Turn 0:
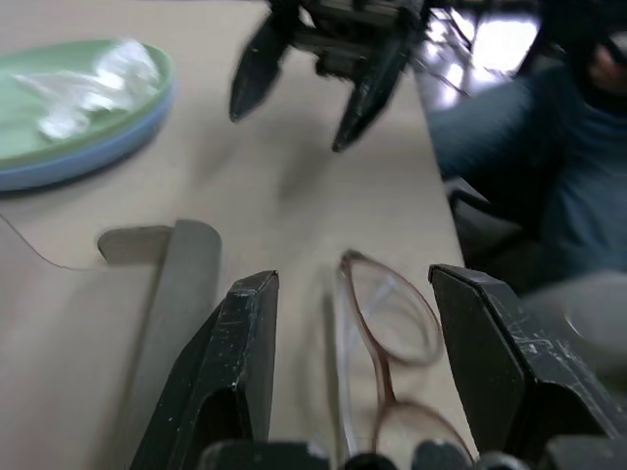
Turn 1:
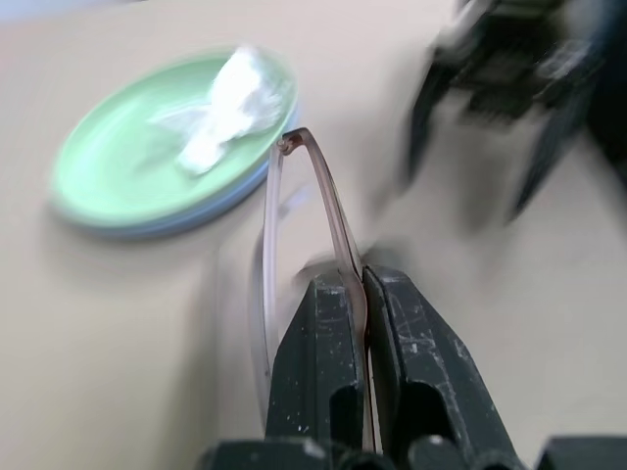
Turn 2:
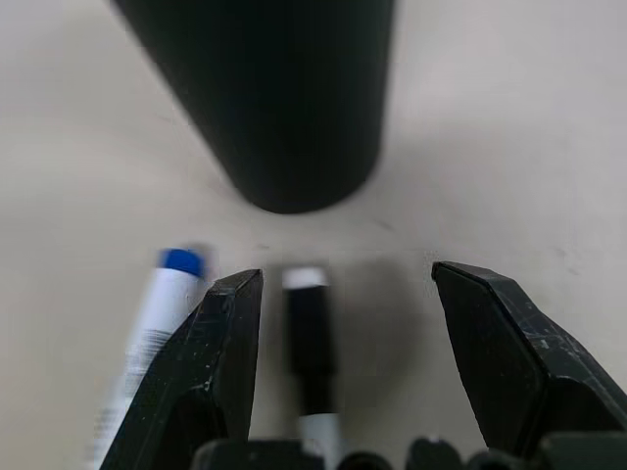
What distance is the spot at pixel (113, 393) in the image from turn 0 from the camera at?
14.4 centimetres
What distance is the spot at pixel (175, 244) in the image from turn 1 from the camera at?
24.4 centimetres
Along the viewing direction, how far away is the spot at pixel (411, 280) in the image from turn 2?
12.2 centimetres
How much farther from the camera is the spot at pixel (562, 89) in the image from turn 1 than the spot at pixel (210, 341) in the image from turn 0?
11.9 centimetres
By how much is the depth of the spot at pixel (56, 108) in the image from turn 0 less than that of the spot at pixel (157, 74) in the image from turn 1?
7.2 centimetres
